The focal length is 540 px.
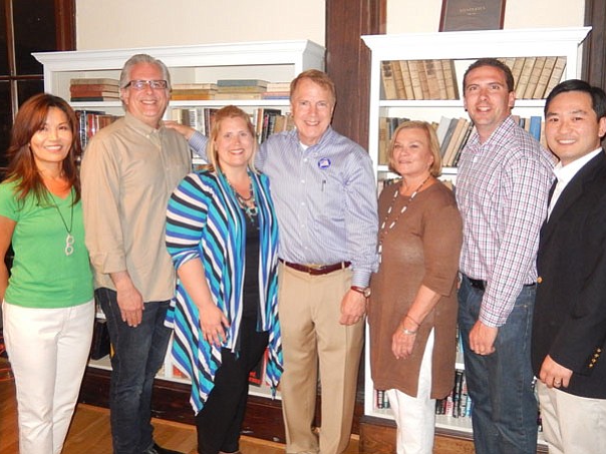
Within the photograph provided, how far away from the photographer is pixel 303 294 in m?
2.30

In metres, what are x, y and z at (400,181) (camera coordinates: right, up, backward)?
(0.41, 0.19, -2.25)

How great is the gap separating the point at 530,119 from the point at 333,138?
3.20 feet

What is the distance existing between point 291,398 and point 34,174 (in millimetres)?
1411

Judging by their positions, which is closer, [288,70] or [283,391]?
[283,391]

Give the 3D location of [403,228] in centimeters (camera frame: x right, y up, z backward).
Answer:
(38, 0, -207)

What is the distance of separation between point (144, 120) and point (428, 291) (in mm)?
1376

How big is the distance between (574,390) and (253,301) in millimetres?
1208

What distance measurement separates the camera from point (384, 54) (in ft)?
8.21

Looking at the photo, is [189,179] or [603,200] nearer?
[603,200]

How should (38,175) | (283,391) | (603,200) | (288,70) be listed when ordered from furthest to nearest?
(288,70)
(283,391)
(38,175)
(603,200)

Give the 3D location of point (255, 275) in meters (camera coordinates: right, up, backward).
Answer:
(-0.19, -0.20, -2.22)

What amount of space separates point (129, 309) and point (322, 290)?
0.80 metres

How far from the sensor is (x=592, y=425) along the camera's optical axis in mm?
1719

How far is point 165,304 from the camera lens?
240 cm

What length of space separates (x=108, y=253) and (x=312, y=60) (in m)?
1.37

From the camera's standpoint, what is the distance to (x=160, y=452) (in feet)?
8.60

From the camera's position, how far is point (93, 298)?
2.20 metres

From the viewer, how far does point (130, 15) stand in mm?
3332

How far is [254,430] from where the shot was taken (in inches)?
117

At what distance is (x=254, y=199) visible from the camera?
223 cm

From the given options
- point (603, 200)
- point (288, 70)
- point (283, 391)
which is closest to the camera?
point (603, 200)

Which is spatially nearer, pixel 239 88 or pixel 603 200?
pixel 603 200
